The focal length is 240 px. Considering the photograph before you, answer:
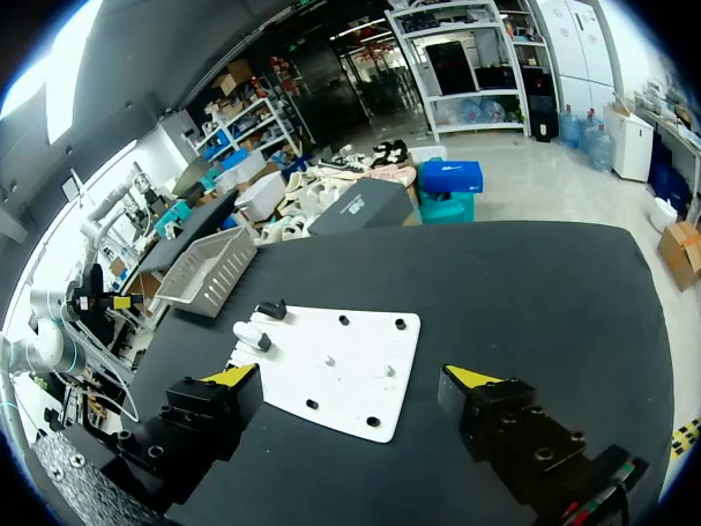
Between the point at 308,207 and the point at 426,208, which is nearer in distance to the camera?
the point at 308,207

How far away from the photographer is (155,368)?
46.0cm

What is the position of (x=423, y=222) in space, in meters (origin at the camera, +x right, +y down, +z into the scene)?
(0.365, -0.207, 1.180)

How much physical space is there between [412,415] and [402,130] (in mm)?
3963

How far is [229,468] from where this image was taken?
0.22 m

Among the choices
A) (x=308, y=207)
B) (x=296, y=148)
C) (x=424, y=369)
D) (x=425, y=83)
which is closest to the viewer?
(x=424, y=369)

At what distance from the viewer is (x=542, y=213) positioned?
49.19 inches

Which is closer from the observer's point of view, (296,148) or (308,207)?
(308,207)

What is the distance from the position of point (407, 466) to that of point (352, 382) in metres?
0.12

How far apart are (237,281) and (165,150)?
506.9cm

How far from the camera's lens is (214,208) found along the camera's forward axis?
1366 mm

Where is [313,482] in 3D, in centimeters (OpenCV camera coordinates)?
(-4.2, 24.3, 18.6)

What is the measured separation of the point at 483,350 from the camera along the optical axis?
22.7cm

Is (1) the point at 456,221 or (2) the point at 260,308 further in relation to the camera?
(1) the point at 456,221

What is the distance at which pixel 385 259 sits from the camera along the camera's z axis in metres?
0.39

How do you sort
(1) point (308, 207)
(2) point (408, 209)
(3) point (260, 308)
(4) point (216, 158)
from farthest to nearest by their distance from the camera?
(4) point (216, 158) > (1) point (308, 207) > (2) point (408, 209) > (3) point (260, 308)

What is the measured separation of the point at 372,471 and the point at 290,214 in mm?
1160

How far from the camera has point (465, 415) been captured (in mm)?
72

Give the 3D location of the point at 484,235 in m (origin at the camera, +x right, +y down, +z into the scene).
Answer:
(0.210, -0.046, 0.341)

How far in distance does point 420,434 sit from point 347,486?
0.323 ft

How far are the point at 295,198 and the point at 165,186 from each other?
4.13 m

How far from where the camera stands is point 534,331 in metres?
0.21

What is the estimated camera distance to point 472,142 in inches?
90.39
